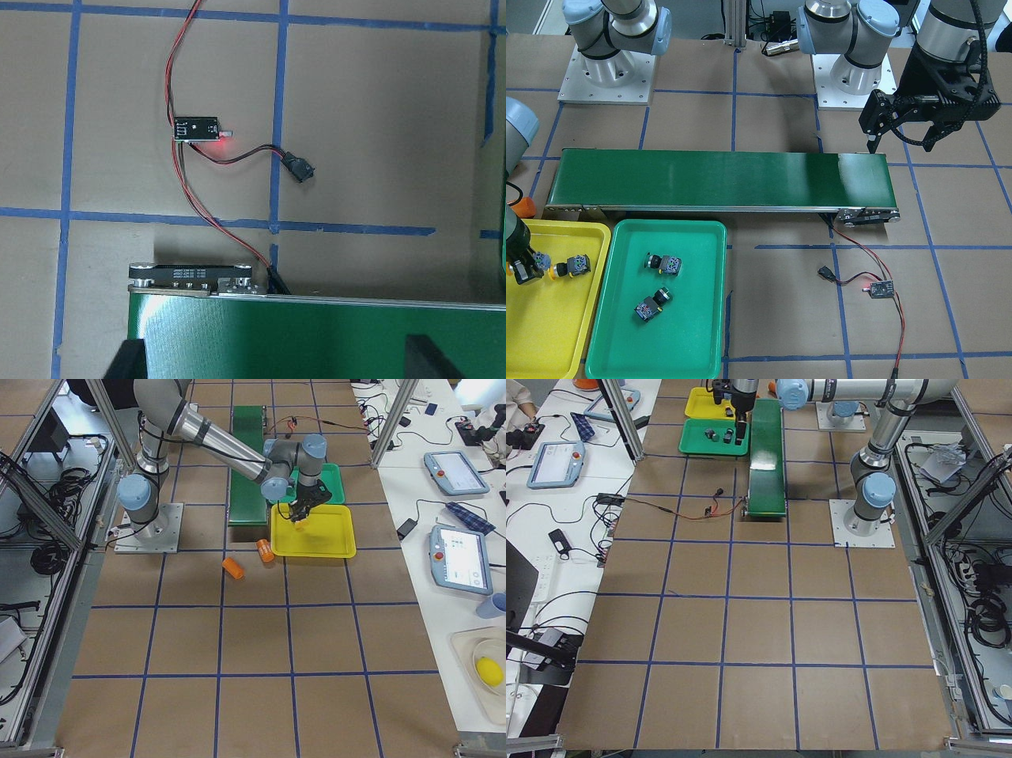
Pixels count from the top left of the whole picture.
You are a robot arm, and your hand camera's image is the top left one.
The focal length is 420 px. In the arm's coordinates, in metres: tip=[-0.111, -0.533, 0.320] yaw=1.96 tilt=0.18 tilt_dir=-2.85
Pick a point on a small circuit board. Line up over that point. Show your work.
Small circuit board: at (197, 130)
Spot straight below the gripper: (248, 266)
Gap right in the image: about -0.054 m
Gap up in the image: about 0.148 m
Image right, in the arm's axes = (cos(yaw), sin(yaw)) = (cos(1.96), sin(1.96)) = (-0.379, 0.925)
Image up, in the arm's axes = (-sin(yaw), cos(yaw)) = (-0.925, -0.379)
Move = gap right * image right + gap up * image up = -0.054 * (-0.379, 0.925) + 0.148 * (-0.925, -0.379) = (-0.116, -0.106) m
Target = tip + move = (-0.111, -0.533) + (-0.116, -0.106) = (-0.227, -0.639) m
Length of the move = sqrt((-0.116)^2 + (-0.106)^2) = 0.157 m
Lined up before the move (within 0.02 m)? 0.157 >= 0.02, so no
